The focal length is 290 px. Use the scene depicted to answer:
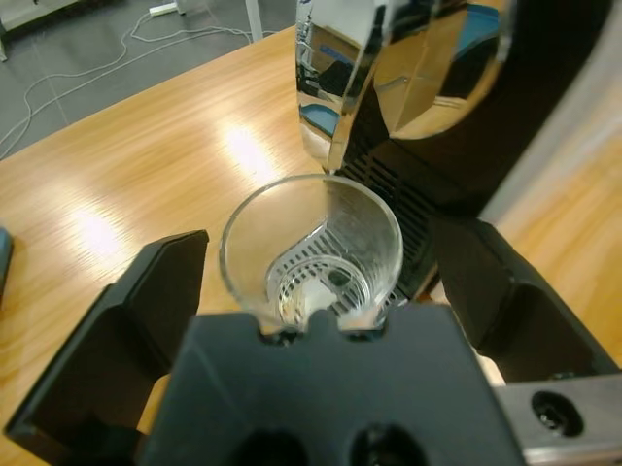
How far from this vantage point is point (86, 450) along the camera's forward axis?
5.5cm

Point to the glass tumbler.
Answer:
(311, 254)

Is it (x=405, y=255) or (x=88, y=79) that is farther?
(x=88, y=79)

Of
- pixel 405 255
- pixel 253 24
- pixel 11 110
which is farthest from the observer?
pixel 11 110

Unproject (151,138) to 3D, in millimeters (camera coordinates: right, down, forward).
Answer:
(-183, -125, 316)

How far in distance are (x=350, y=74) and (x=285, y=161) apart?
0.749 feet

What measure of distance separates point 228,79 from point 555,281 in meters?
0.404

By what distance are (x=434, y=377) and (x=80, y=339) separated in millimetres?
72

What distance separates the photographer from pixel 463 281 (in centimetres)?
9.5

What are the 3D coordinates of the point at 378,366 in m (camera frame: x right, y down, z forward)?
(0.010, 0.019, 0.048)

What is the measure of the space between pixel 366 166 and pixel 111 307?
10.9 centimetres

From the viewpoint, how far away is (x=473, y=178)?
92 millimetres

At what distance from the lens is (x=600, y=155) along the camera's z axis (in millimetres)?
269

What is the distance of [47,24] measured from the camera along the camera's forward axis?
89.33 inches

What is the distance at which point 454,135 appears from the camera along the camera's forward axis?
86 millimetres

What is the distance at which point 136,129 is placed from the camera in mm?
325

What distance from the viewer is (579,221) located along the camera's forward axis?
0.235 m

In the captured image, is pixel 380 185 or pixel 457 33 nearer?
pixel 457 33
